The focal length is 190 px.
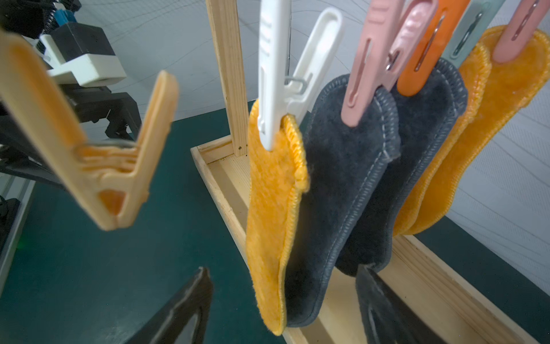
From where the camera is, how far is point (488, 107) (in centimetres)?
12.7

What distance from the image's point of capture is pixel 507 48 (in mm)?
107

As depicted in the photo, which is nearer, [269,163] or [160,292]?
[269,163]

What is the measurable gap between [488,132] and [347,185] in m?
0.115

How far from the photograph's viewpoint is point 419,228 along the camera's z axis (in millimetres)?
202

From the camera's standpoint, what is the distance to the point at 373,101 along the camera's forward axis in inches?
3.54

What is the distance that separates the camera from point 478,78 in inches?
4.30

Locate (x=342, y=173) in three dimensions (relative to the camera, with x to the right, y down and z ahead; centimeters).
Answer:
(3.5, 0.3, 11.1)

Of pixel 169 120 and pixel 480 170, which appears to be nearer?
pixel 169 120

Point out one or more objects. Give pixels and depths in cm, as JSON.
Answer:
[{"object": "grey insoles", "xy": [342, 193], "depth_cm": 11.3}]

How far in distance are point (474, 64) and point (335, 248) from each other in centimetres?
12.7

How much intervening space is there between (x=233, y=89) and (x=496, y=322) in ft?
1.734

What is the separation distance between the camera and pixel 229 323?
0.896ft

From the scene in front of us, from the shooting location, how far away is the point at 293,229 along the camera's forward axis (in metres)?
0.110

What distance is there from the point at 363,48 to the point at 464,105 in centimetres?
7.0

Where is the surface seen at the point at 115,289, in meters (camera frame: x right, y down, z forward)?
(-0.255, 0.173, 0.294)

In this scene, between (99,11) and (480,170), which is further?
(99,11)

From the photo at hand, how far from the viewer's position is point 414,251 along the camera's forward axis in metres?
0.323
